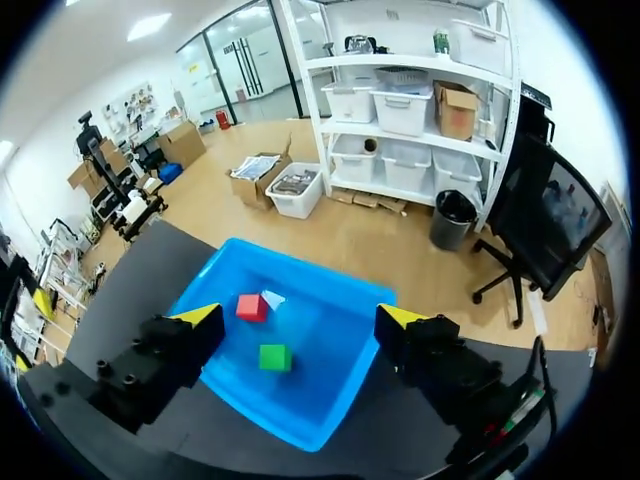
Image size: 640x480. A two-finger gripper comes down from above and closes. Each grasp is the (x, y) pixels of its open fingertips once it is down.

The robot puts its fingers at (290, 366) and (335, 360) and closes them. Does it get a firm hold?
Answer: No

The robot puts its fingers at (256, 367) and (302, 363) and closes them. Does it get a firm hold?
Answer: Yes

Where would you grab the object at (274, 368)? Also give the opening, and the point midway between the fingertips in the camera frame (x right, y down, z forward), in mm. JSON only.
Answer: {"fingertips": [[257, 358], [299, 359]], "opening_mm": 52, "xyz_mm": [-35, 150, 218]}

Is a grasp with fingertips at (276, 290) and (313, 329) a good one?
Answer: No

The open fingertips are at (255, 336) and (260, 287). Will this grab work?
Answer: Yes

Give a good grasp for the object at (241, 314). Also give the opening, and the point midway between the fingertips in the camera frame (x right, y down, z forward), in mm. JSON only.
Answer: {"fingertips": [[235, 313], [276, 307]], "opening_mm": 61, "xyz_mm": [-71, 105, 266]}

